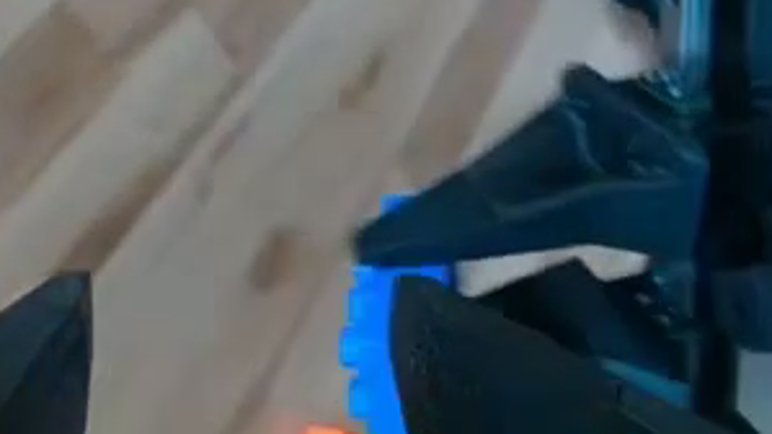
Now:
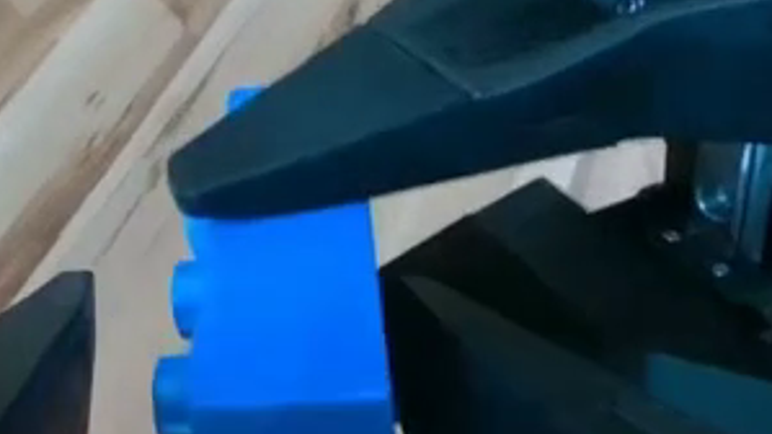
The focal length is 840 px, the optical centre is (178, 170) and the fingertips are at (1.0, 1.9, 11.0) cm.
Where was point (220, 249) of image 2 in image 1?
[373, 283]
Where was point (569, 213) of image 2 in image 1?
[587, 280]
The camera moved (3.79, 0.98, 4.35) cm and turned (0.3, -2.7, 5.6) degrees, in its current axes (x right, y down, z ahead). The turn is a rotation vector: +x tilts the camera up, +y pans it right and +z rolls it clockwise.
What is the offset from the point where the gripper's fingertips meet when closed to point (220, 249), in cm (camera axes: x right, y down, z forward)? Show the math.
Match in image 1: (373, 283)
Lens distortion: small
Corrected for the turn = (373, 283) rotated by (-0.3, 2.7, -5.6) degrees = (426, 267)
Disparity in x = 426 - 220 = 206 px
Pixels from centre = 426 - 178 = 248 px
Depth = (focal length * move right - pixels from centre * move ahead) / disparity = (840 * 3.79 - 248 * 4.35) / 206 = (3183.6 - 1078.8) / 206 = 2104.8 / 206 = 10.2 cm
Right of the camera = (x - centre x) * depth / focal length = (220 - 178) * 10.2 / 840 = 0.5 cm
Down from the camera = (y - centre y) * depth / focal length = (249 - 170) * 10.2 / 840 = 1.0 cm
Offset = (right, down, depth) - fingertips = (0.5, 1.0, 10.2) - (1.0, 1.9, 11.0) = (-0.5, -0.9, -0.8) cm
Between the fingers? maybe
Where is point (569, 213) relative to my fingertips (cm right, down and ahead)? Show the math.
Match in image 1: (587, 280)
Lens distortion: small
Corrected for the turn = (587, 280) rotated by (-0.3, 2.7, -5.6) degrees = (647, 244)
Disparity in x = 647 - 569 = 78 px
Pixels from centre = 647 - 178 = 469 px
Depth = (focal length * move right - pixels from centre * move ahead) / disparity = (840 * 3.79 - 469 * 4.35) / 78 = (3183.6 - 2040.15) / 78 = 1143.45 / 78 = 14.7 cm
Right of the camera = (x - centre x) * depth / focal length = (569 - 178) * 14.7 / 840 = 6.8 cm
Down from the camera = (y - centre y) * depth / focal length = (213 - 170) * 14.7 / 840 = 0.8 cm
Offset = (right, down, depth) - fingertips = (6.8, 0.8, 14.7) - (1.0, 1.9, 11.0) = (5.8, -1.1, 3.7) cm
Between the fingers? no
